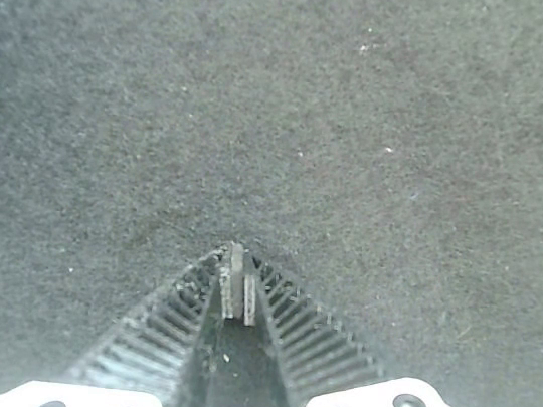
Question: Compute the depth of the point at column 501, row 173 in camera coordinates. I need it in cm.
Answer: Estimated at 12.2 centimeters.

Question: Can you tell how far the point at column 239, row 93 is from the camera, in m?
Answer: Maybe 0.118 meters.

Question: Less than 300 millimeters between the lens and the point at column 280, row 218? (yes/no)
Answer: Yes.

